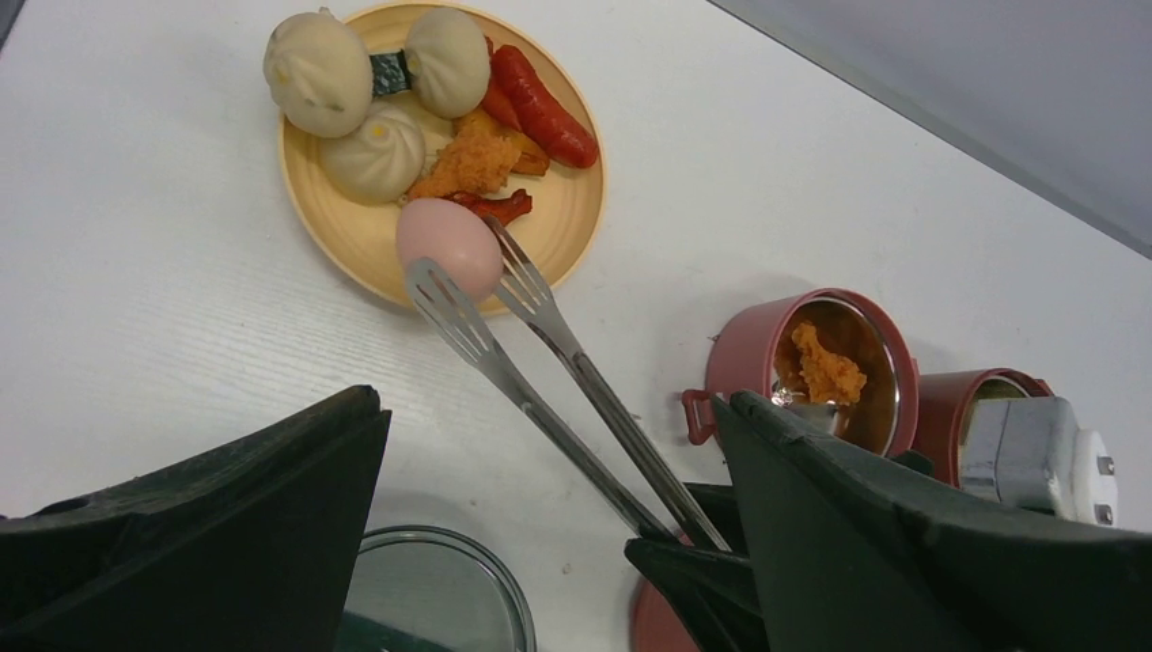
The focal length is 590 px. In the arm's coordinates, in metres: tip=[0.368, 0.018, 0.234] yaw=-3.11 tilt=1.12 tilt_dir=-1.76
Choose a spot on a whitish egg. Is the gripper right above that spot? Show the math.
Whitish egg: pixel (442, 231)
Going straight down, the gripper lands at: (411, 422)
Offset right in the image ≈ -0.005 m (measured parallel to the ground, though from here the point appears right of the landing spot)
Offset up in the image ≈ 0.086 m
Image right, in the arm's axes = (cos(yaw), sin(yaw)) = (cos(-3.11), sin(-3.11)) = (-1.000, -0.032)
Image up, in the arm's axes = (-sin(yaw), cos(yaw)) = (0.032, -1.000)
Move = offset right × image right + offset up × image up = -0.005 × (-1.000, -0.032) + 0.086 × (0.032, -1.000) = (0.008, -0.086) m
Target = tip + move = (0.368, 0.018) + (0.008, -0.086) = (0.376, -0.068) m
Length of the move = √(0.008² + (-0.086)²) = 0.086 m
Lined up (within 0.02 m)? 0.086 ≥ 0.02, so no
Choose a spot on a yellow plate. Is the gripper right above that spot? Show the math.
Yellow plate: pixel (349, 227)
Going straight down, the gripper lands at: (411, 422)
Offset right in the image ≈ -0.043 m
Offset up in the image ≈ 0.112 m
Image right, in the arm's axes = (cos(yaw), sin(yaw)) = (cos(-3.11), sin(-3.11)) = (-1.000, -0.032)
Image up, in the arm's axes = (-sin(yaw), cos(yaw)) = (0.032, -1.000)
Move = offset right × image right + offset up × image up = -0.043 × (-1.000, -0.032) + 0.112 × (0.032, -1.000) = (0.047, -0.111) m
Target = tip + move = (0.368, 0.018) + (0.047, -0.111) = (0.415, -0.093) m
Length of the move = √(0.047² + (-0.111)²) = 0.121 m
Lined up (within 0.02 m)? 0.121 ≥ 0.02, so no
